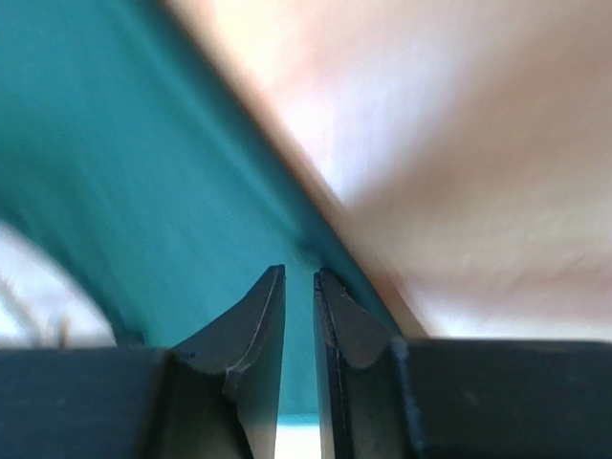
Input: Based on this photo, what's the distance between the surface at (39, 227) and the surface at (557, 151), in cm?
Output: 33.6
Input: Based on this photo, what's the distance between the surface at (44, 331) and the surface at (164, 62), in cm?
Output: 42.2
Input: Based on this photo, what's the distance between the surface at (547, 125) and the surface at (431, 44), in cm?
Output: 3.4
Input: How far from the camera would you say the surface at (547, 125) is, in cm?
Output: 9.9
